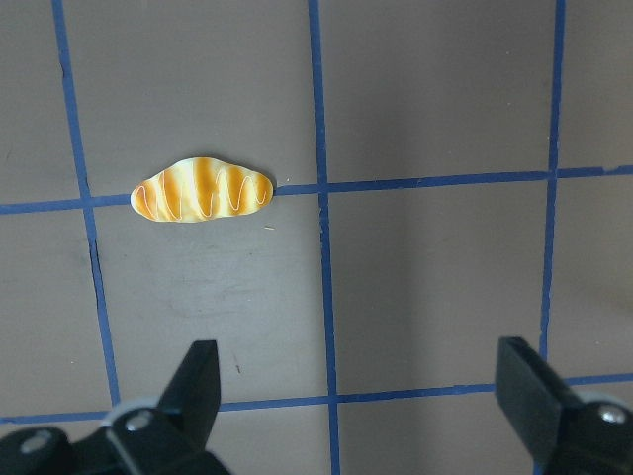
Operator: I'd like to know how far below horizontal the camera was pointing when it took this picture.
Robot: 78 deg
